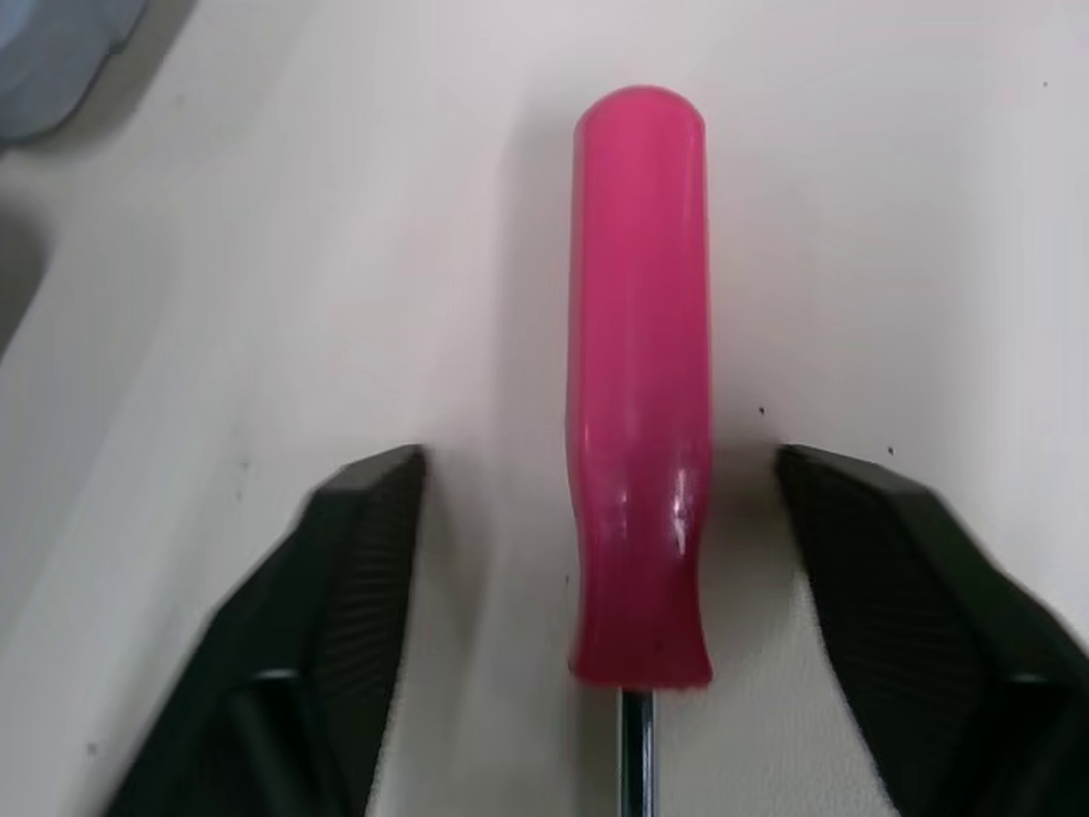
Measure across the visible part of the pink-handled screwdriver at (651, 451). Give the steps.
Physical span ≈ 2.0 cm
Opposite edges: (567, 451), (712, 451)
Span in pixels = 712 - 567 = 145 px
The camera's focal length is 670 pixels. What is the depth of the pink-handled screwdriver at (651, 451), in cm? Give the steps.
Depth = focal length * physical span / span in pixels = 670 * 2.0 / 145 = 9.2 cm
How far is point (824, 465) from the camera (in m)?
0.087
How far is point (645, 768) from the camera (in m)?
0.087
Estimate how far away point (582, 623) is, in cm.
8.6
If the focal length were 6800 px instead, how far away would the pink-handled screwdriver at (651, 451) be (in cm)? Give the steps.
Depth = focal length * physical span / span in pixels = 6800 * 2.0 / 145 = 93.8 cm
